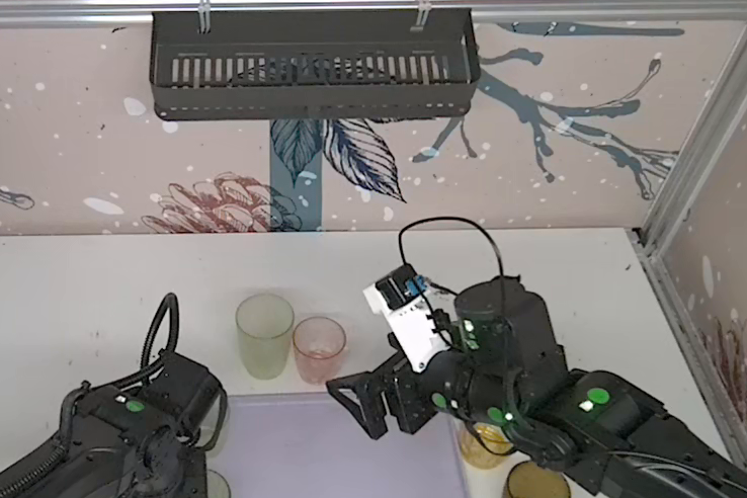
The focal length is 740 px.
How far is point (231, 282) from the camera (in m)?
1.22
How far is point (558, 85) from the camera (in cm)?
106.4
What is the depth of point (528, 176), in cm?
119.6
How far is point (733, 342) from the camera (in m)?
1.06
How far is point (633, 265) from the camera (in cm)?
119.3
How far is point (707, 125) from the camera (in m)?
1.08
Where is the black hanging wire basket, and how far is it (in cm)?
(205, 66), 95.2 cm
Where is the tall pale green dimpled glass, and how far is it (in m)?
(263, 322), 0.986 m
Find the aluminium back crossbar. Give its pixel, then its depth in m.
(164, 8), 0.945 m
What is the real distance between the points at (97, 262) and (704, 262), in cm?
95.9
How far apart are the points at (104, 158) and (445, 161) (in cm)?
53.4
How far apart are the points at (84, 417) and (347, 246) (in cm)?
72.7
